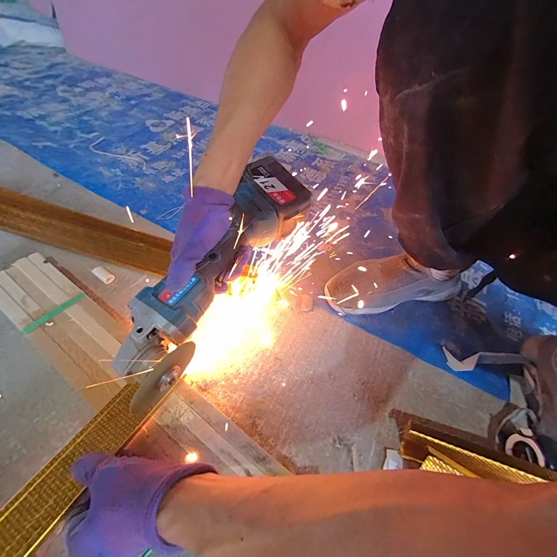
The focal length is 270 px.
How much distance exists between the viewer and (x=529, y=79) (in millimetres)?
156

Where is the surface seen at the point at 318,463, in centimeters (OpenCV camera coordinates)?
(5.0, 23.2, 33.6)

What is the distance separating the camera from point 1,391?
0.349 m

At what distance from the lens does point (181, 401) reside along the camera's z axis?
0.334 metres

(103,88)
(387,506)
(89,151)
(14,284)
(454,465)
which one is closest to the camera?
(387,506)

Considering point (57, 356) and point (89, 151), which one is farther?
point (89, 151)

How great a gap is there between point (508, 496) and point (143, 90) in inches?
56.81

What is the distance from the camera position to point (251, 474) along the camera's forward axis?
294 mm

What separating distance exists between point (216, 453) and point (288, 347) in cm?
17.8

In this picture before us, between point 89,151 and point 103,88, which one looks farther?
point 103,88

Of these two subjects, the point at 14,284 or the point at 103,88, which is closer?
the point at 14,284

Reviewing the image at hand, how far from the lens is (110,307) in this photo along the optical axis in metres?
0.446

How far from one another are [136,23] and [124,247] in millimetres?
1344

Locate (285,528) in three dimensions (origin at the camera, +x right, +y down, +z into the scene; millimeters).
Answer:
(4, 140, 150)

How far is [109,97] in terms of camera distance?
1002 mm

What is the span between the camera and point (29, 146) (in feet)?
2.338

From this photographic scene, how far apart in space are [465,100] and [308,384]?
0.362m

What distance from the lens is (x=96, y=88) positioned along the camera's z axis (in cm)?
106.9

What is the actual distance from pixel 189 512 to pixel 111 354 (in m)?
0.251

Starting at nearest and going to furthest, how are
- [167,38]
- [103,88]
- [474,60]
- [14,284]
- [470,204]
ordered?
[474,60] → [470,204] → [14,284] → [103,88] → [167,38]

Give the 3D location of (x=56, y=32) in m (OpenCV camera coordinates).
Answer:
(-1.132, -1.253, 1.366)

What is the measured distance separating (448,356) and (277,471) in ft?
1.092

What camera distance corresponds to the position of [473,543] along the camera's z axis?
110mm
